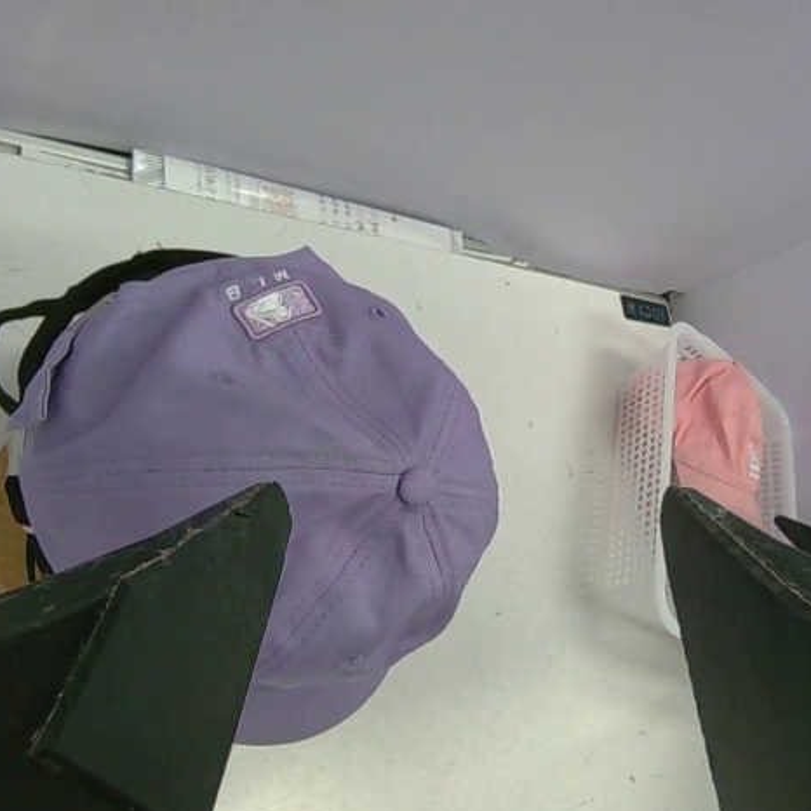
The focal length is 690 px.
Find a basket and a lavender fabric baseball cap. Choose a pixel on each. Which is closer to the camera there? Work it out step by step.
Basket: pixel (636, 578), depth ≈ 68.2 cm
Lavender fabric baseball cap: pixel (225, 375), depth ≈ 23.3 cm
Comparison: 23.3 < 68.2
Answer: lavender fabric baseball cap
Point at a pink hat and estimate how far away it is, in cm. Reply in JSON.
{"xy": [716, 425], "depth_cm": 76.1}
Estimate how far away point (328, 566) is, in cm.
23.9
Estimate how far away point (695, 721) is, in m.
0.769
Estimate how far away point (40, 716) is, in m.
0.070
